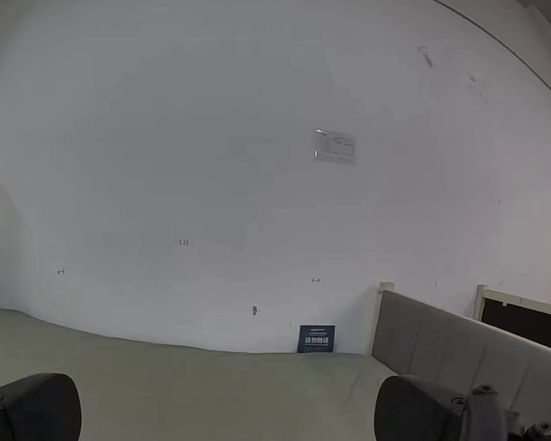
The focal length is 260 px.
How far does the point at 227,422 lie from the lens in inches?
21.46

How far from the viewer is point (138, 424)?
1.498 feet

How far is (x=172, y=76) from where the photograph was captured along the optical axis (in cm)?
113.6

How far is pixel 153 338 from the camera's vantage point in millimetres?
1025

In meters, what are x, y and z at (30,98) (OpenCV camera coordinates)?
(-1.395, -0.798, 0.995)

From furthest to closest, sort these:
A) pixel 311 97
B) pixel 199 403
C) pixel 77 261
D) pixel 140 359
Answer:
pixel 311 97 > pixel 77 261 > pixel 140 359 > pixel 199 403

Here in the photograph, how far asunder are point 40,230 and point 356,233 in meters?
1.57

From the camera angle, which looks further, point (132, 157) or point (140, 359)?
point (132, 157)

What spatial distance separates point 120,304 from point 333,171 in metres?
1.16

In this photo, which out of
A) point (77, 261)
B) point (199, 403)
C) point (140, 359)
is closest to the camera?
point (199, 403)

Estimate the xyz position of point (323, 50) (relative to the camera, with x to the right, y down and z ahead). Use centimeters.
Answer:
(29.0, -91.9, 125.8)

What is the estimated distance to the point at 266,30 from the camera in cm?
122.4

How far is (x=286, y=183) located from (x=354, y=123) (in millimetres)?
483

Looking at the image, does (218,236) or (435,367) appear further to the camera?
(218,236)

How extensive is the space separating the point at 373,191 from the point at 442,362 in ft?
2.68

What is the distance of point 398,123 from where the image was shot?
1292 millimetres

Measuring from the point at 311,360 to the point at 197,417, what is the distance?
60.0cm

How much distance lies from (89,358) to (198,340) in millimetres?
487

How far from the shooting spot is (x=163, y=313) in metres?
1.04

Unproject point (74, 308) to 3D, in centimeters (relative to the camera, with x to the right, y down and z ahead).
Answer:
(-96.2, 41.2, 97.1)

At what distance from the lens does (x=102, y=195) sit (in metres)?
1.04

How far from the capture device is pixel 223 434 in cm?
49.6

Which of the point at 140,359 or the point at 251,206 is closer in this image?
the point at 140,359
